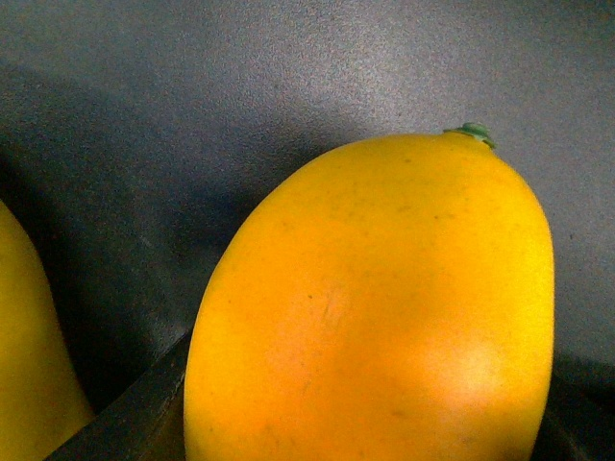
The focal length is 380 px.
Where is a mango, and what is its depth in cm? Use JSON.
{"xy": [384, 299], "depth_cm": 5.4}
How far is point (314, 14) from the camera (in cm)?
8.6
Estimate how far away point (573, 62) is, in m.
0.09
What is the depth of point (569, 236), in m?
0.10
